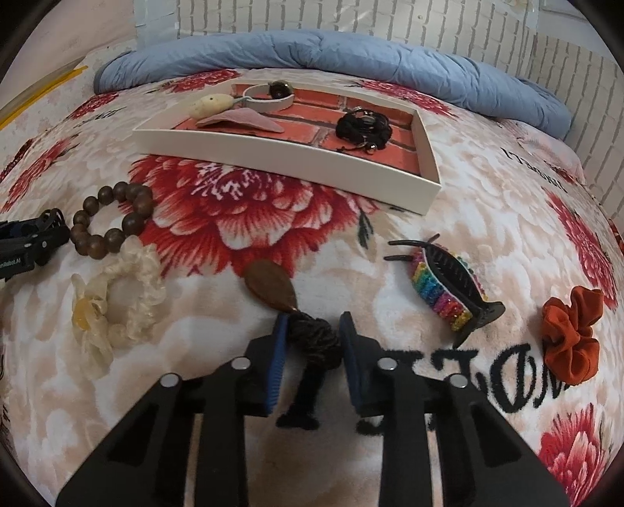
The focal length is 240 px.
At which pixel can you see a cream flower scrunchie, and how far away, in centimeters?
[117, 296], 11.7 centimeters

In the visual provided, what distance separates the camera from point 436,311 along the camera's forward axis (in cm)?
13.5

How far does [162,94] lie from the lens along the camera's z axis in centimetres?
41.1

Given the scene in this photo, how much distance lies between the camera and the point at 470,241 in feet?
0.58

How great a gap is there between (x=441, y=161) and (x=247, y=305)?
0.919ft

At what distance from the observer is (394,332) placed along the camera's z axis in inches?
5.00

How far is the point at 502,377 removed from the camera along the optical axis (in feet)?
0.34

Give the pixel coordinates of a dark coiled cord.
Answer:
(316, 339)

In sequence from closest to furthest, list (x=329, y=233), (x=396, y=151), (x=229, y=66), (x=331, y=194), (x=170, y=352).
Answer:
(x=170, y=352)
(x=329, y=233)
(x=331, y=194)
(x=396, y=151)
(x=229, y=66)

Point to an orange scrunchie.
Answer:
(571, 335)

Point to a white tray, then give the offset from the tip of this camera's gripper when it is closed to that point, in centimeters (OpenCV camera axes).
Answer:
[281,164], offset (-2.8, -11.5, 6.5)

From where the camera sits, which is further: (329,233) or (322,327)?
(329,233)

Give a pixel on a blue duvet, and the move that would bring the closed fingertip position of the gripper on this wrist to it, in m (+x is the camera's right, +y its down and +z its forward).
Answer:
[332,59], offset (0.056, -0.625, 0.411)

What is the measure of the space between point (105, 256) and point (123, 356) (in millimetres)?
87

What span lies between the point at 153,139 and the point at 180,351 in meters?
0.23

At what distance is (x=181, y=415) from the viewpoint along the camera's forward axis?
0.171ft

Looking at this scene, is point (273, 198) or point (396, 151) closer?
point (273, 198)

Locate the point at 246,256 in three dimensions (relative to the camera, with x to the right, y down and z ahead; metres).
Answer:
(-0.043, 0.001, 0.151)

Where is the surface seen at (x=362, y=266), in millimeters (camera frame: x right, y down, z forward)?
(32, 7, 156)

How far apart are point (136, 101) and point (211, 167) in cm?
54.6

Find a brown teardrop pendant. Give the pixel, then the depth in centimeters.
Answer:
(271, 287), 13.4 centimeters

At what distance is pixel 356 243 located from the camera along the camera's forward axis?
168 mm

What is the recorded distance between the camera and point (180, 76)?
0.57 metres
